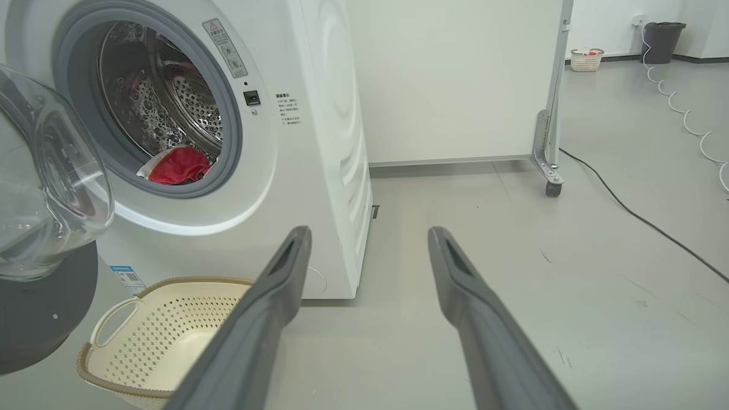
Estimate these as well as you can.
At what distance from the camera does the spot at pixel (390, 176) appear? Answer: 124.3 centimetres
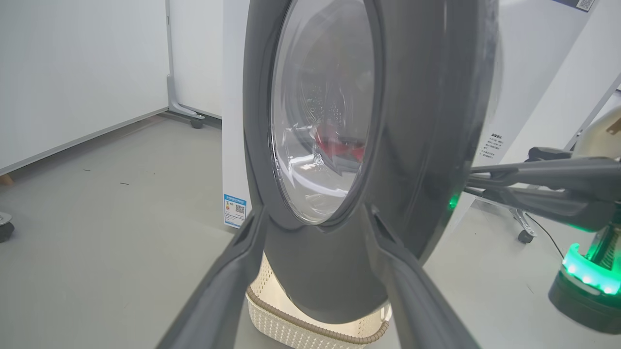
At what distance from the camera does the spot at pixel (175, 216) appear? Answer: 71.7 centimetres
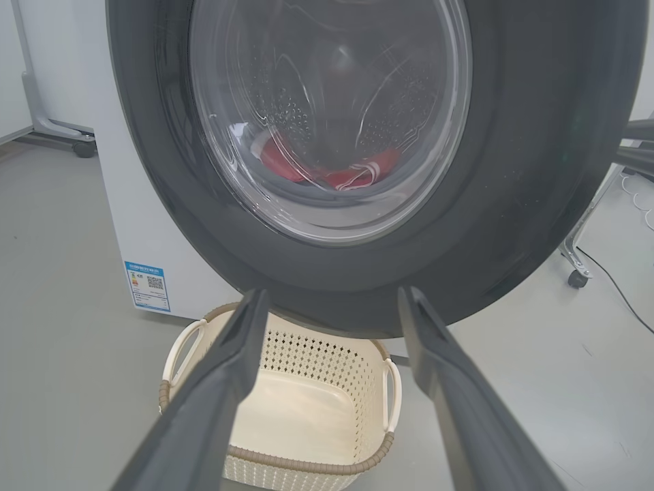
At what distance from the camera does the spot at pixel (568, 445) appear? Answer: 57.9 centimetres
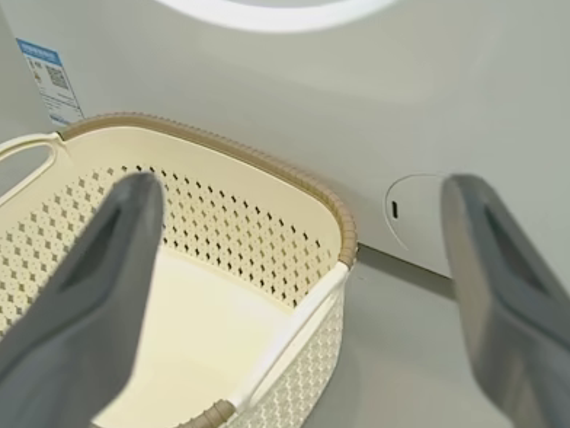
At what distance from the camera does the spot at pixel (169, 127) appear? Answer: 57.7 centimetres
